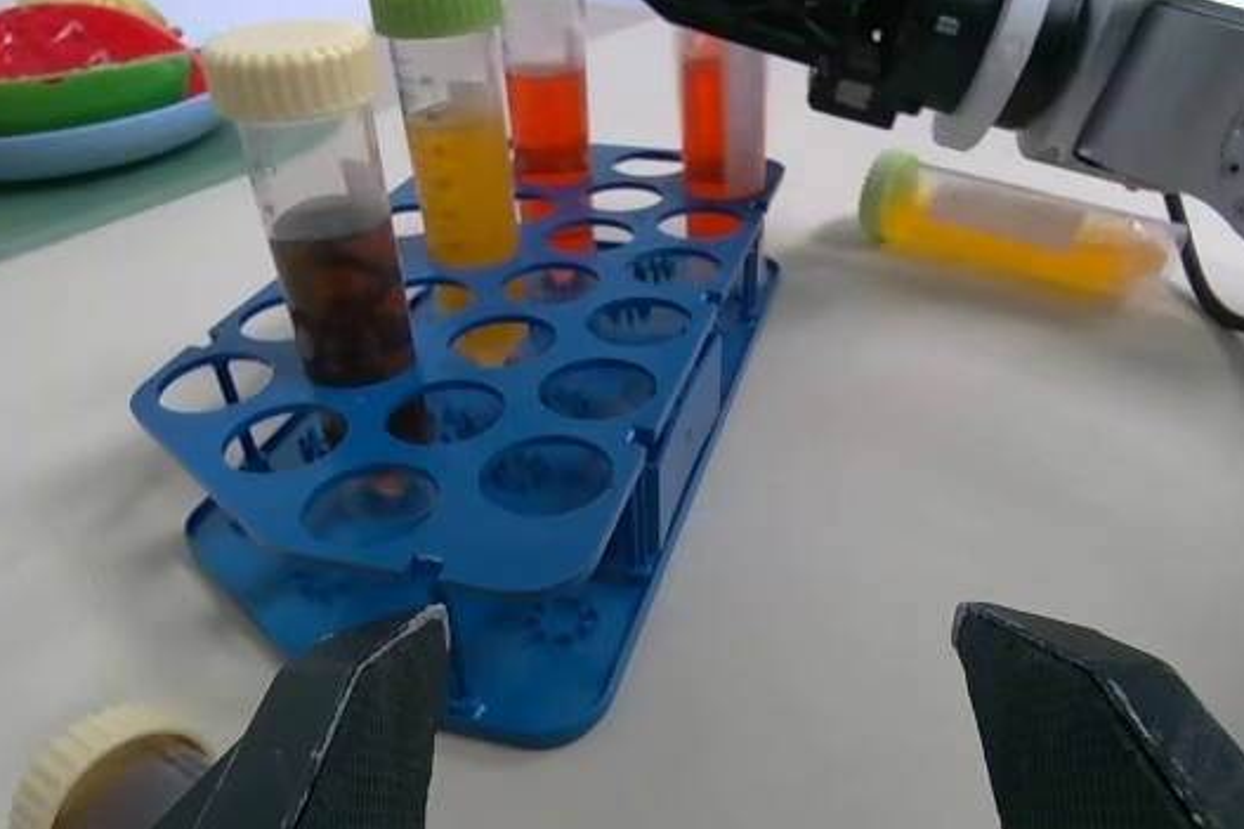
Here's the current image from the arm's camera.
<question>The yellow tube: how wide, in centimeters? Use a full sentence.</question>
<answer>The yellow tube is roughly 3.4 centimetres across.</answer>
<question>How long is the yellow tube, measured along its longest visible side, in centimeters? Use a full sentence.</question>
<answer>In the real world, the longest dimension of the yellow tube is about 11.3 centimetres.</answer>
